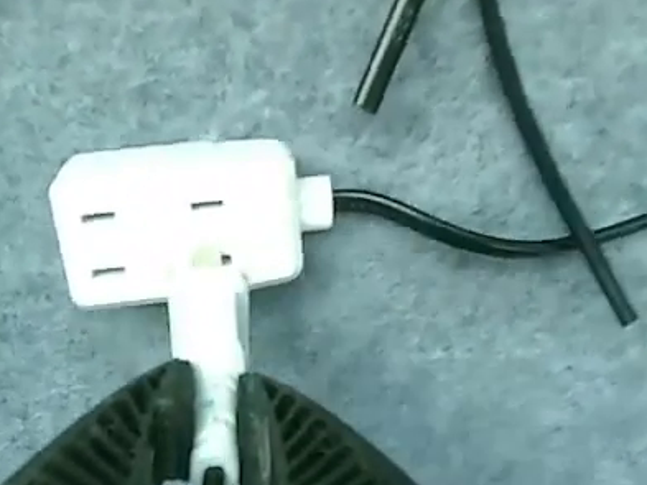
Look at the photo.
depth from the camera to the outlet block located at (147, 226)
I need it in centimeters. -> About 14.0 centimeters.
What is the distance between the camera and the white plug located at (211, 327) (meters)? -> That's 0.137 meters.
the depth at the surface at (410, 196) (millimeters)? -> About 166 millimeters.
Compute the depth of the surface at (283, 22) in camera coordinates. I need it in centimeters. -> Looks like 14.9 centimeters.
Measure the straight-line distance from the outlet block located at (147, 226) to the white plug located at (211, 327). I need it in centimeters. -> About 2.3 centimeters apart.
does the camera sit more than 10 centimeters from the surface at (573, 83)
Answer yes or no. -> Yes
